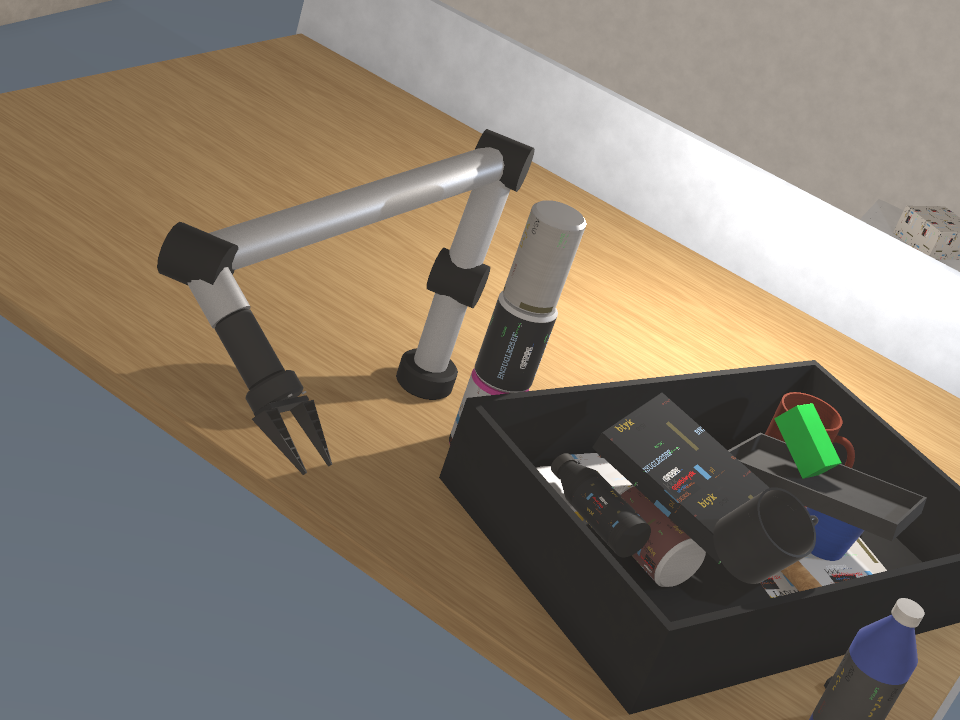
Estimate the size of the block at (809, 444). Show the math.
True span ≈ 8.9 cm
Endpoints: (792, 408), (822, 472)
Apparent span = √((822 − 792)² + (472 − 408)²) = 71 px
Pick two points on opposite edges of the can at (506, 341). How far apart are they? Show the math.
True span ≈ 7.3 cm
Endpoints: (485, 334), (542, 354)
Apparent span = √((542 − 485)² + (354 − 334)²) = 60 px
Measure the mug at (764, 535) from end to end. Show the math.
True span ≈ 11.5 cm
Endpoints: (722, 563), (806, 509)
Apparent span = √((806 − 722)² + (563 − 509)²) = 100 px
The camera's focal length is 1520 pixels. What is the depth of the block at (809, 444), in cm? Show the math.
Depth = focal length × true span ÷ apparent span = 1520 × 8.9 ÷ 71 = 190.5 cm
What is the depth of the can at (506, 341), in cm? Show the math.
Depth = focal length × true span ÷ apparent span = 1520 × 7.3 ÷ 60 = 184.9 cm
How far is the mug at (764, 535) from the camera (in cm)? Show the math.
Depth = focal length × true span ÷ apparent span = 1520 × 11.5 ÷ 100 = 174.8 cm
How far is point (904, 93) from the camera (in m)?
4.99
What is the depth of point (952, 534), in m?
1.96
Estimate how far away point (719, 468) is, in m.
1.82
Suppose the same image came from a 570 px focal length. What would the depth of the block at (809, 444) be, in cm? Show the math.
Depth = focal length × true span ÷ apparent span = 570 × 8.9 ÷ 71 = 71.5 cm
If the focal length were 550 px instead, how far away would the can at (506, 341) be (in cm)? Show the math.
Depth = focal length × true span ÷ apparent span = 550 × 7.3 ÷ 60 = 66.9 cm
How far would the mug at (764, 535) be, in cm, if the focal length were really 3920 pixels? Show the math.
Depth = focal length × true span ÷ apparent span = 3920 × 11.5 ÷ 100 = 450.8 cm
